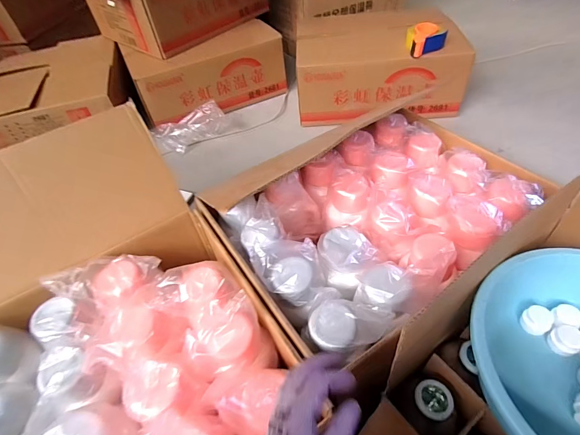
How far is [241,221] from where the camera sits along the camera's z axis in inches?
29.86

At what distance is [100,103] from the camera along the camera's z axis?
1.140 metres

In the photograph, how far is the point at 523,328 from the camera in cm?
58.9

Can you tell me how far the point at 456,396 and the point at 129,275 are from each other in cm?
61.3

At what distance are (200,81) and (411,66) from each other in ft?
2.665

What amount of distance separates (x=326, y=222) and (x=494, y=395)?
51.8 cm

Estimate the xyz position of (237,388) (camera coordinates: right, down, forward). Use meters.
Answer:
(-0.076, 0.245, 0.485)

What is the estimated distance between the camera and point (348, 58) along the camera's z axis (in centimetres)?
122.9

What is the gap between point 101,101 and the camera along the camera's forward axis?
3.750 ft

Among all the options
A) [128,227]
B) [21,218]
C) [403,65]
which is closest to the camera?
[21,218]

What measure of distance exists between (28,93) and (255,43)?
835mm

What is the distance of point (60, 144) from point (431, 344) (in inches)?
32.87

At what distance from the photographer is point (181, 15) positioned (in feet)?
4.168

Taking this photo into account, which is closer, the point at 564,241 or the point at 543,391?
the point at 543,391

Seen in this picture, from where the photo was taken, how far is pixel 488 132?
1283mm

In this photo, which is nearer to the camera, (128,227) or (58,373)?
(58,373)

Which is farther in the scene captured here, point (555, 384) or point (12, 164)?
point (12, 164)

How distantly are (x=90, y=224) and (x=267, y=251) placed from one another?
536mm

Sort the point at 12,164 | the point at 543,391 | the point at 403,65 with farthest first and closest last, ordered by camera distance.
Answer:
1. the point at 403,65
2. the point at 12,164
3. the point at 543,391

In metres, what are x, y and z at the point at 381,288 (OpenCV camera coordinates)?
(0.159, 0.124, 0.587)

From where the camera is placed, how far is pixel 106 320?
1.977 feet

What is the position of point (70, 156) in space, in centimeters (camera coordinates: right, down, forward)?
(-49.7, -13.8, 76.3)

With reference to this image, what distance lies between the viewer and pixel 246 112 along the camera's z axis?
1407 mm
